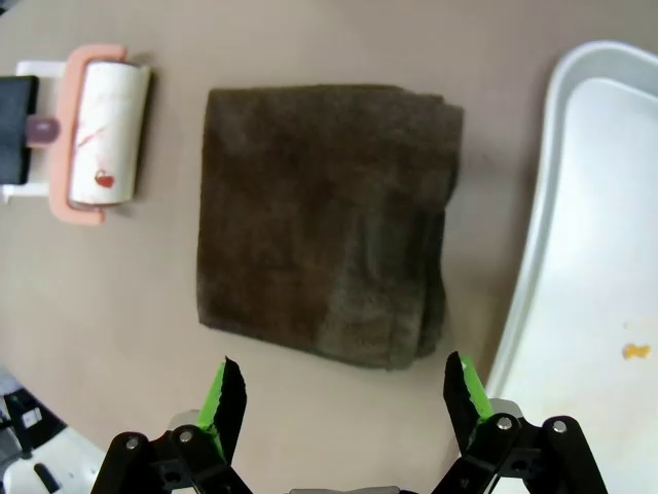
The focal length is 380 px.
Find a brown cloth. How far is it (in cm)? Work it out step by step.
Pixel: (327, 184)
Edges: (311, 351), (337, 85)
Size in pixels = sqrt((337 - 311)^2 + (351 - 85)^2) = 267 px
Physical size ≈ 16.3 cm
Depth = focal length * physical size / size in pixels = 380 * 16.3 / 267 = 23.2 cm
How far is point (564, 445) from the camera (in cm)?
7.3
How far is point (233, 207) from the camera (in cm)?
23.9
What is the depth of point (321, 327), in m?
0.226
